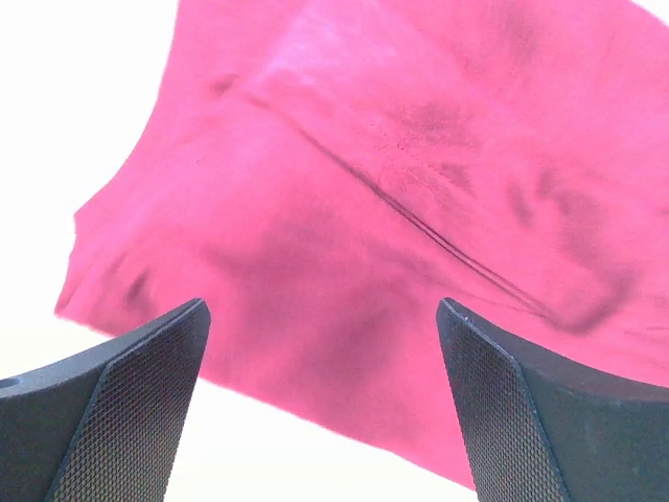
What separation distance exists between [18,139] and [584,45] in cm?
27.9

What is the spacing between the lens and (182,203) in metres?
0.203

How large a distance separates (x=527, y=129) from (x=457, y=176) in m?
0.038

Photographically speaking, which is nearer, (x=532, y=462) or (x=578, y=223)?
(x=532, y=462)

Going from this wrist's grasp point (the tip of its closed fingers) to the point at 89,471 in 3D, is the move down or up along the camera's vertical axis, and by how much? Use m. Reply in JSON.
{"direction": "down", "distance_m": 0.026}

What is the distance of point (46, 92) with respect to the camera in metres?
0.204

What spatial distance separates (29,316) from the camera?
22.5cm

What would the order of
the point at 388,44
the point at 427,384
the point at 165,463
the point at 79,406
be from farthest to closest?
the point at 427,384 > the point at 388,44 > the point at 165,463 > the point at 79,406

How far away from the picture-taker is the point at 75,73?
0.201 metres

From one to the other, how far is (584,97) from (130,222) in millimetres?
227

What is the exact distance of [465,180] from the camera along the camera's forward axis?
7.66 inches

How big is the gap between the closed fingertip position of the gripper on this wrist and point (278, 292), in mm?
65

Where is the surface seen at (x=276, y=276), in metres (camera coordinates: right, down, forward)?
(-0.031, 0.010, 0.208)

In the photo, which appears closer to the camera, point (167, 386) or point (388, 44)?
point (167, 386)

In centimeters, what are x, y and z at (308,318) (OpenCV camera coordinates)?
(-1.5, 3.2, 21.0)

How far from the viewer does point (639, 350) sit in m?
0.201

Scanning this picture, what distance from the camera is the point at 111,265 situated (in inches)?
8.29

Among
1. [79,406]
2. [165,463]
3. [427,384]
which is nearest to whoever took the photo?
[79,406]

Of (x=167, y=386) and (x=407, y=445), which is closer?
(x=167, y=386)

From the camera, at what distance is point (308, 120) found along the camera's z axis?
196 mm

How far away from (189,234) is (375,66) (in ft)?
0.397

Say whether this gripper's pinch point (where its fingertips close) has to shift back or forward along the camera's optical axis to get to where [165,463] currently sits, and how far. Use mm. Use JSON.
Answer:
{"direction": "back", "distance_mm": 36}

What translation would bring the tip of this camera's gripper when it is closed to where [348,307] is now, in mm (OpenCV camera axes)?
(12, 10, 59)

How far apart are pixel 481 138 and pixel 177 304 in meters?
0.173

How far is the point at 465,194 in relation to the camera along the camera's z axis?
19.6cm

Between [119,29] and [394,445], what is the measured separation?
0.827ft

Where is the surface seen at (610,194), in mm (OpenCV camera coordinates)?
(128, -29, 190)
